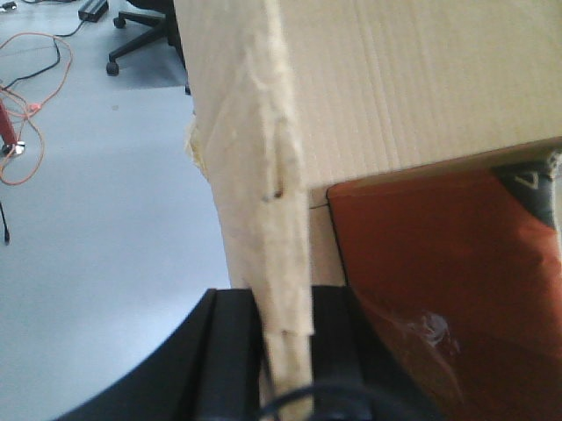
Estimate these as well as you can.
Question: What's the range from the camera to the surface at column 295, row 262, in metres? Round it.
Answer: The surface at column 295, row 262 is at a depth of 0.08 metres.

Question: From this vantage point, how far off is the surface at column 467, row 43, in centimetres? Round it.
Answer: The estimated depth of the surface at column 467, row 43 from the camera is 30 centimetres.

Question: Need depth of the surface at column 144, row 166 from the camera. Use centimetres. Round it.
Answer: The range from the camera to the surface at column 144, row 166 is 127 centimetres.

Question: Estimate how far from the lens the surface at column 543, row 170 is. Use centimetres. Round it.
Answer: Along the camera's viewing axis, the surface at column 543, row 170 is 15 centimetres out.

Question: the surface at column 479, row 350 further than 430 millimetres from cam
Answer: No.

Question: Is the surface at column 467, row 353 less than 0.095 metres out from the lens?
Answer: No.

